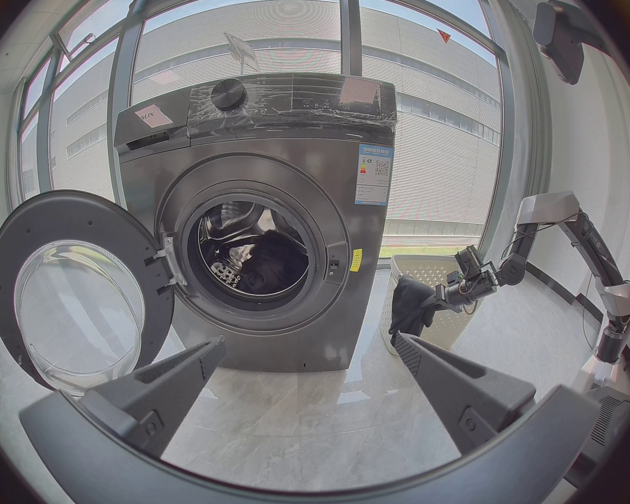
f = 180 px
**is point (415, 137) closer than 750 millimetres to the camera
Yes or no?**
no

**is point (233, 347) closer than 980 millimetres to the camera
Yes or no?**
yes

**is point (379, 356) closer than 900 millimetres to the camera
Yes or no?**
yes

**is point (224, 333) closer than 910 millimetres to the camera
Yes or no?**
yes

